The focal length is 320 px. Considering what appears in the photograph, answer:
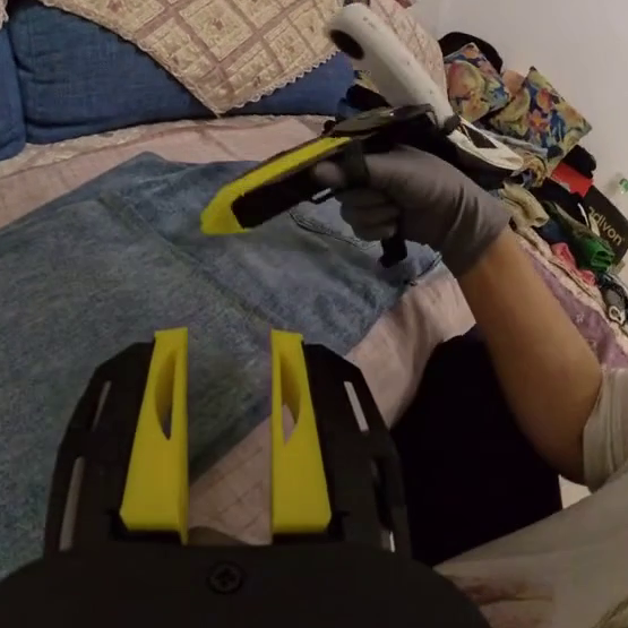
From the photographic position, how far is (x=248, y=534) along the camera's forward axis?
0.241 metres

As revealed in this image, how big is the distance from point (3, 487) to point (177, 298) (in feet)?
0.925

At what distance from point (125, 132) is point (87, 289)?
602 mm

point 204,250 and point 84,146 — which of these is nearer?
point 204,250

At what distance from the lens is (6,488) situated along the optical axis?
155 mm

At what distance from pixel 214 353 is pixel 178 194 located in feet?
0.974

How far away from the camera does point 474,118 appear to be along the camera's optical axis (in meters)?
2.301

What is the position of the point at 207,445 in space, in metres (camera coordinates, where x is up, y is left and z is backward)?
(-0.122, 0.094, -0.266)

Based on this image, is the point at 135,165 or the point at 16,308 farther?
the point at 135,165

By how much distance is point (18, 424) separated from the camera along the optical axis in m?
0.192

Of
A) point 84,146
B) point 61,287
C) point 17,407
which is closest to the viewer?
point 17,407

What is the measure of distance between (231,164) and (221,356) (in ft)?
1.427

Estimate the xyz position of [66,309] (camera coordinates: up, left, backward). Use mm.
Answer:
(9, 275, -284)

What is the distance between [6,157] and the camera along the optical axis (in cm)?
45.1

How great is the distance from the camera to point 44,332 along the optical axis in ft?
0.845

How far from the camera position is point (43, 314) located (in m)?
0.267

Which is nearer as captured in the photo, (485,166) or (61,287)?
(61,287)

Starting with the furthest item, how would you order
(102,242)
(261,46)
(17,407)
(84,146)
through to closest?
(261,46) → (84,146) → (102,242) → (17,407)

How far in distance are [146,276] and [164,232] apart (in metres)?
0.085

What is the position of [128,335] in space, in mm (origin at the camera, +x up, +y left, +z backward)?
(-22, 198, -303)

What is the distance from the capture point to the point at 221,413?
290 mm

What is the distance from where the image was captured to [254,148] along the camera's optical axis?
75.0cm

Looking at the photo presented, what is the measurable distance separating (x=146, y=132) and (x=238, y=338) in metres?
0.676
